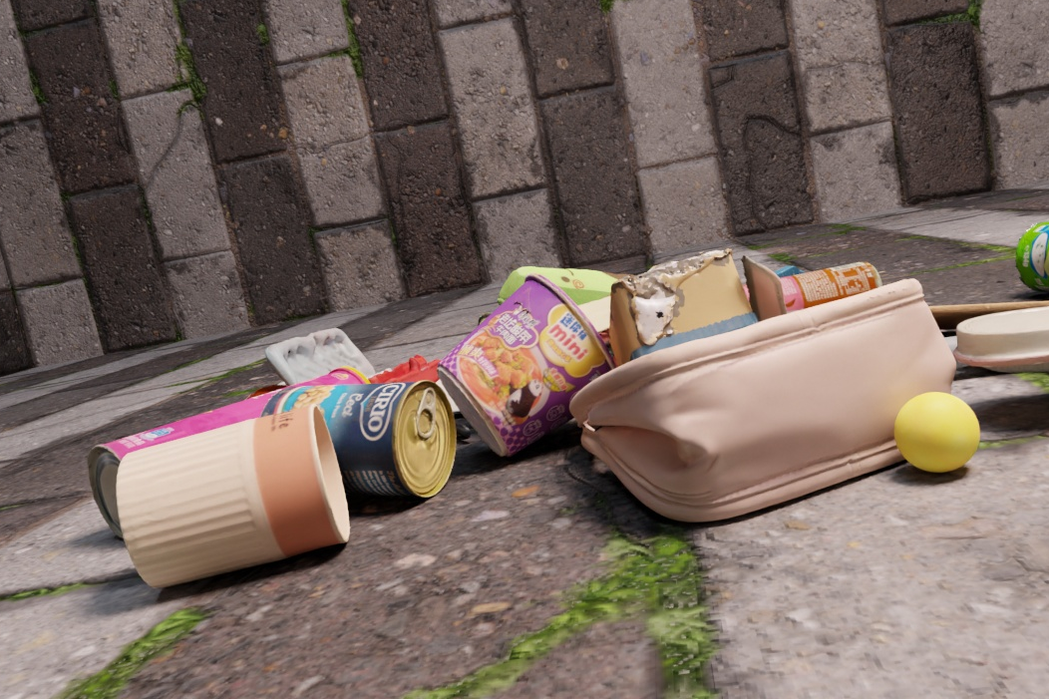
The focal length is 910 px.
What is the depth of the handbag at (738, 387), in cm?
56.6
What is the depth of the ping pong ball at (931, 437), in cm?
45.9
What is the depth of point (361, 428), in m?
0.571
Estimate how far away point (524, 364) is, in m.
0.609
